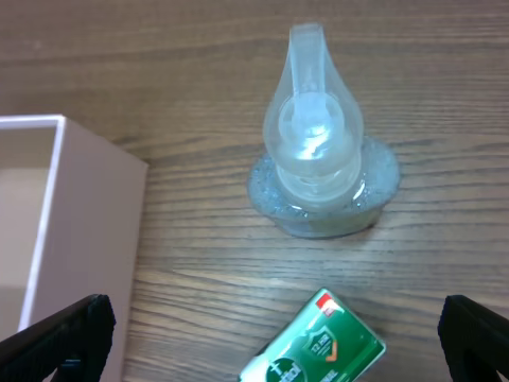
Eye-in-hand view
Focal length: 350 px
**Sideways adjustment for the bottle? Measure in inches.**
right: 0.9 inches

**please estimate depth for the bottle
Measure in inches.**
6.2 inches

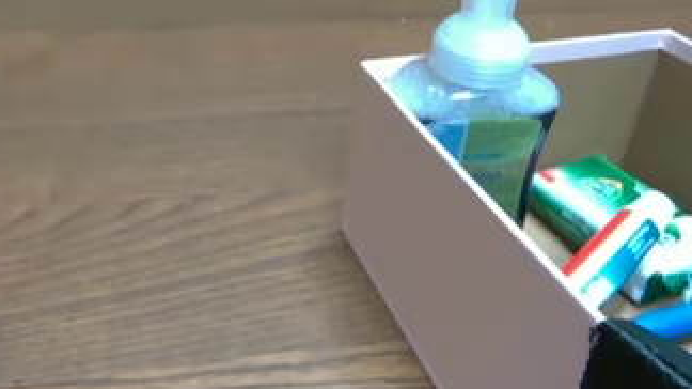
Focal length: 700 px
**Sideways adjustment for the bottle? Measure in inches.**
right: 3.8 inches

**please estimate depth for the bottle
Measure in inches.**
11.9 inches

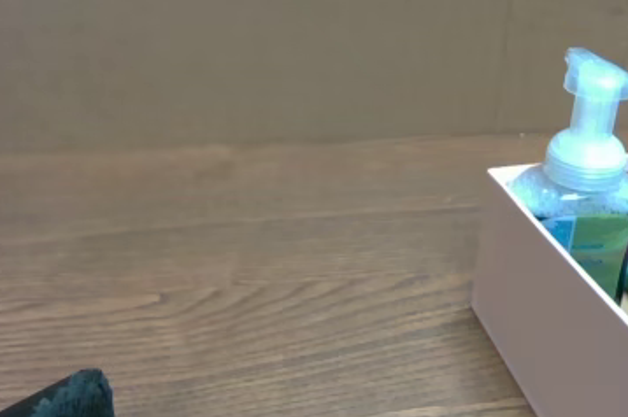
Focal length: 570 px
**Sideways adjustment for the bottle? Measure in inches.**
right: 3.9 inches

**please estimate depth for the bottle
Measure in inches.**
12.0 inches

